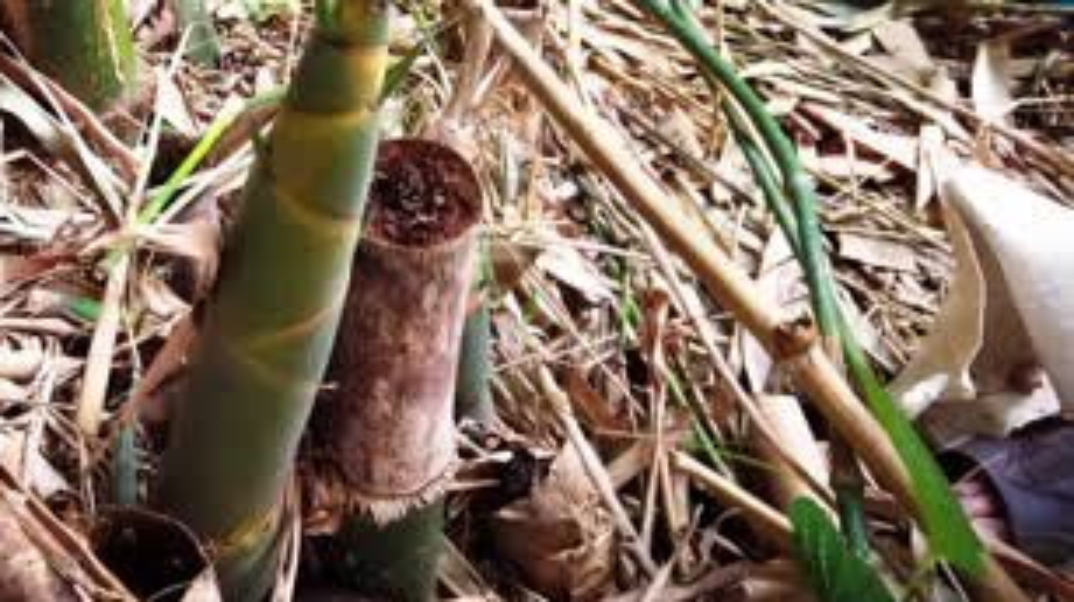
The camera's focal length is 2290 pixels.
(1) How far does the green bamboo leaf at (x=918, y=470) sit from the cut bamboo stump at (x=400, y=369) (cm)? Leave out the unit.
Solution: 29.6
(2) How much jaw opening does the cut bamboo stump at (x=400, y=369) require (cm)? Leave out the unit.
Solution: 6.4
